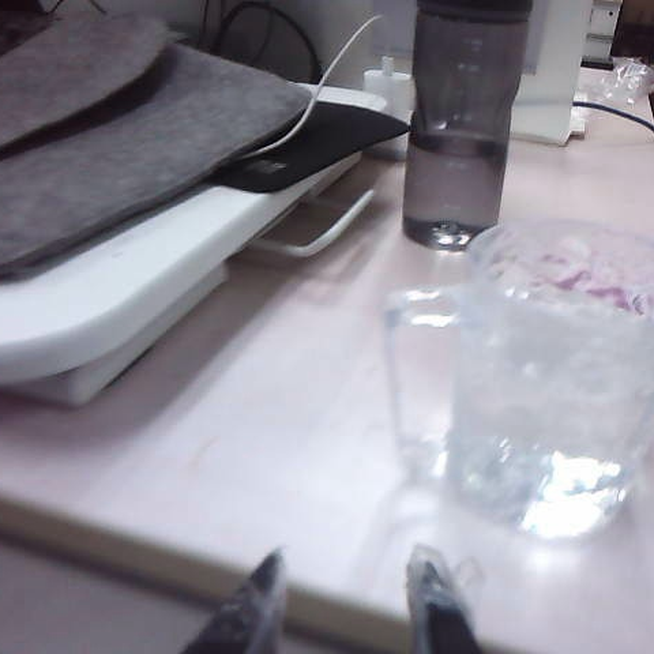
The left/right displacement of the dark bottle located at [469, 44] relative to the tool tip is 4.3cm right.
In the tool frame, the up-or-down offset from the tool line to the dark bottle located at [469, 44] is 4.9cm up.
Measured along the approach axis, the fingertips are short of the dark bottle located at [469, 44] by 33.5cm.
